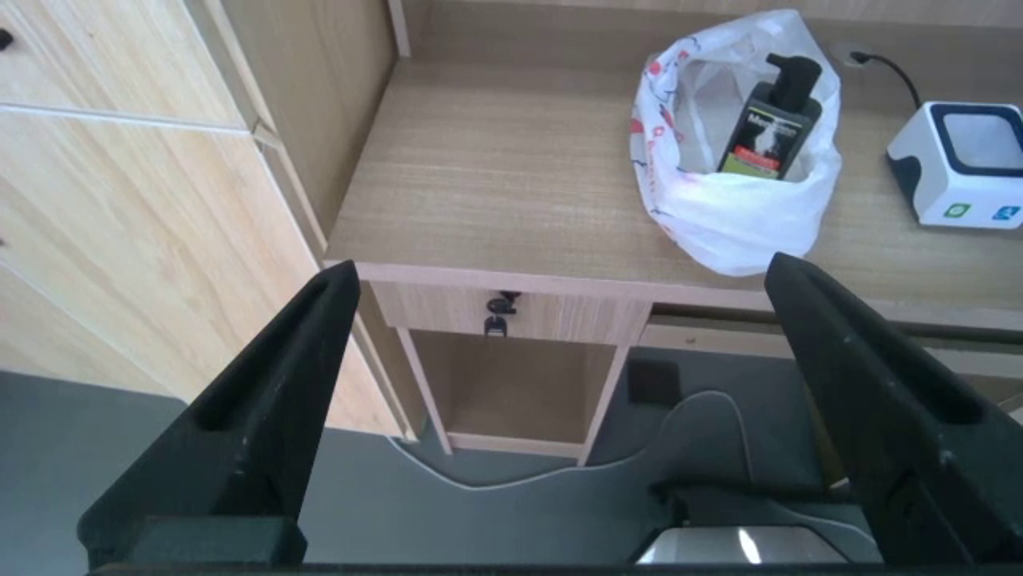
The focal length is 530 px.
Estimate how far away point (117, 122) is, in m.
0.44
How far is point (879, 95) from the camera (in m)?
0.64
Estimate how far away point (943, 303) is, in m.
0.47
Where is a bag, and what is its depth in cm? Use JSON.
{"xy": [737, 218], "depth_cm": 43.4}
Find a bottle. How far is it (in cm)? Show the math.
Pixel: (779, 114)
Edges: (746, 105), (808, 135)
Size in pixels = √((808 − 746)² + (135 − 105)²) = 69 px
Real size ≈ 6.0 cm
Depth = focal length × real size / size in pixels = 530 × 6.0 / 69 = 46.1 cm
